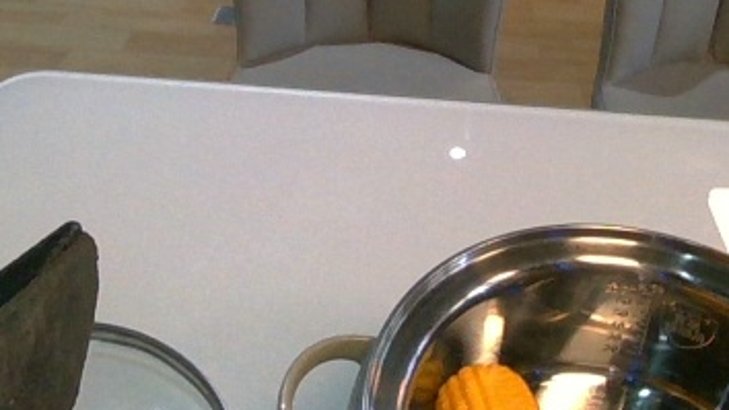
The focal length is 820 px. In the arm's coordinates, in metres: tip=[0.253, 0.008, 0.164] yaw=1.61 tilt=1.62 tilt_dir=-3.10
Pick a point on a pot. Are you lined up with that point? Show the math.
Pot: at (606, 260)
Where the gripper would land if lowered vertically: below the image
Gap right in the image ≈ 0.123 m
Gap up in the image ≈ 0.245 m
Image right, in the arm's axes = (cos(yaw), sin(yaw)) = (cos(1.61), sin(1.61)) = (-0.039, 0.999)
Image up, in the arm's axes = (-sin(yaw), cos(yaw)) = (-0.999, -0.039)
Move = gap right × image right + gap up × image up = 0.123 × (-0.039, 0.999) + 0.245 × (-0.999, -0.039) = (-0.250, 0.113) m
Target = tip + move = (0.253, 0.008) + (-0.250, 0.113) = (0.003, 0.121) m
Length of the move = √((-0.250)² + 0.113²) = 0.274 m
Lined up (within 0.02 m)? 0.274 ≥ 0.02, so no
